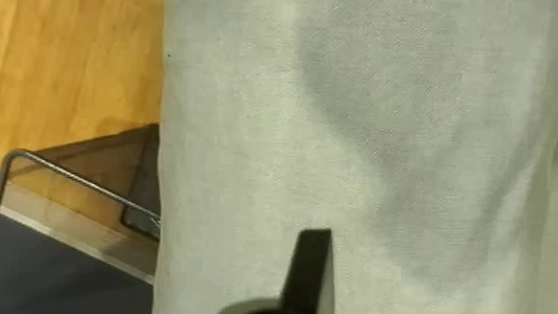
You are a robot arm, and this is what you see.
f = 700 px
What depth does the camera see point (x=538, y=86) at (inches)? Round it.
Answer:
17 inches
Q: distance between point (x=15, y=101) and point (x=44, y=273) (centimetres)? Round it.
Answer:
36 centimetres
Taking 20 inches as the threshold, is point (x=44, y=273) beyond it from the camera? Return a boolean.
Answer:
true
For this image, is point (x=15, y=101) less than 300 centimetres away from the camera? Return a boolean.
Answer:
true
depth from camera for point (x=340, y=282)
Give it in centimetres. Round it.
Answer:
48 centimetres
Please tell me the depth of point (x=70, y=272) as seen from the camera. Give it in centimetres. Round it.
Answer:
117 centimetres
